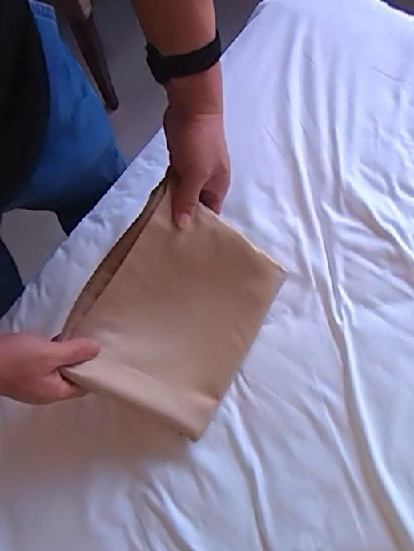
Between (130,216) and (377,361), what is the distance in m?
0.42

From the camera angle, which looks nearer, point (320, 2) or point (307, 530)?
point (307, 530)

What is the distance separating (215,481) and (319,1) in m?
0.79

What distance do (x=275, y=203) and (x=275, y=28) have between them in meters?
0.31

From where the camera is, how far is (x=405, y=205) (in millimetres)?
728

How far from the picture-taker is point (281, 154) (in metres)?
0.76

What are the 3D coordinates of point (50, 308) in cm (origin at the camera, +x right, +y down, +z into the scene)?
(-22.5, 5.0, 69.0)

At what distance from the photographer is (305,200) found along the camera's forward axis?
0.73m

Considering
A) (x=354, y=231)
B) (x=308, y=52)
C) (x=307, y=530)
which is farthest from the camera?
(x=308, y=52)

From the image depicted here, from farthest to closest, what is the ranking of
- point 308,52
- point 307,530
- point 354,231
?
point 308,52 > point 354,231 > point 307,530

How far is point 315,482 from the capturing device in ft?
1.96

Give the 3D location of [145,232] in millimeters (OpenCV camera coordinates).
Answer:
(-69, -46, 542)

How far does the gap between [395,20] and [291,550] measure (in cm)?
85.8

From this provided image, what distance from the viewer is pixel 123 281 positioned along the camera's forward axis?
1.818ft

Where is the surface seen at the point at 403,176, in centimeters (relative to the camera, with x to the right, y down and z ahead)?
(30.6, -15.1, 74.5)

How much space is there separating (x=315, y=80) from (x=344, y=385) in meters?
0.49

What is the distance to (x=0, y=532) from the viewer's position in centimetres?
60.1

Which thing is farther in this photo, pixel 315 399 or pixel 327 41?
pixel 327 41

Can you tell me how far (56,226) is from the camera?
107.0 cm

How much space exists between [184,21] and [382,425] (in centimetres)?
53.8

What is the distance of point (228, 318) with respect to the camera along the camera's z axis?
0.62 meters

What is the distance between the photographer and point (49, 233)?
41.75 inches

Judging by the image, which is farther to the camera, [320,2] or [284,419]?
[320,2]
